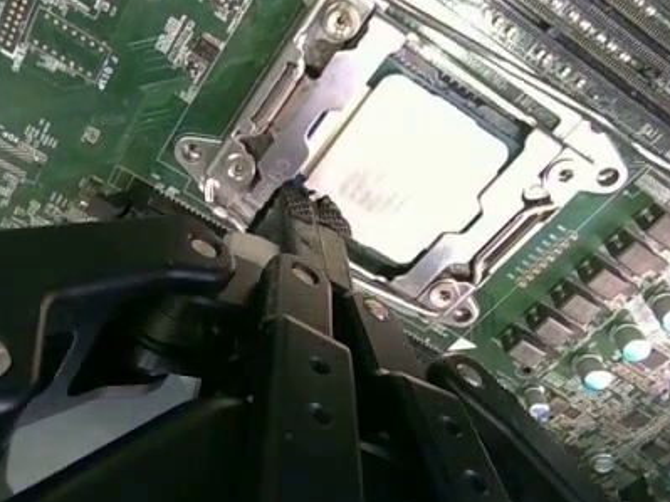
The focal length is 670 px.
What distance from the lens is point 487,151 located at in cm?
17.1

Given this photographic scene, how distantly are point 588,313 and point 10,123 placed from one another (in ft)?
0.557

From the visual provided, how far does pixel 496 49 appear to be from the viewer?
16.3 centimetres

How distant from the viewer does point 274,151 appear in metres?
0.170

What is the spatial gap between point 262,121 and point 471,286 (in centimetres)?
7.6

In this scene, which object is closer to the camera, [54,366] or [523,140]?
[54,366]

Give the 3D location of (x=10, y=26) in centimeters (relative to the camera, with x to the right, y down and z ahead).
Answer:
(-8.1, -5.7, 15.9)

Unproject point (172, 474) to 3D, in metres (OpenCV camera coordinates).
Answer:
(-0.018, 0.024, 0.070)

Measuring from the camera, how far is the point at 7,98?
16.9 centimetres

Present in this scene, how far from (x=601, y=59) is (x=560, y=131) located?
0.019 meters

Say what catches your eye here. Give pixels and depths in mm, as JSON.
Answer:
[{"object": "lowered silvery-grey metal cpu cover", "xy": [309, 34], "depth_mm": 157}, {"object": "pale silver-beige square cpu", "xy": [415, 167], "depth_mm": 172}]

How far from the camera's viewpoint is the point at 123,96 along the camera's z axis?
0.169m

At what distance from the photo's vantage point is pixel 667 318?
19.8cm

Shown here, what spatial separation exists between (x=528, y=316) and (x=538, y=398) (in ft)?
0.100

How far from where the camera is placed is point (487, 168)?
173 millimetres

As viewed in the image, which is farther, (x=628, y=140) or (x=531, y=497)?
(x=628, y=140)

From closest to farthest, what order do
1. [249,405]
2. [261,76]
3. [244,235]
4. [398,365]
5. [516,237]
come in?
[249,405], [398,365], [244,235], [261,76], [516,237]

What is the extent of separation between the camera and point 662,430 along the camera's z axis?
0.233 metres
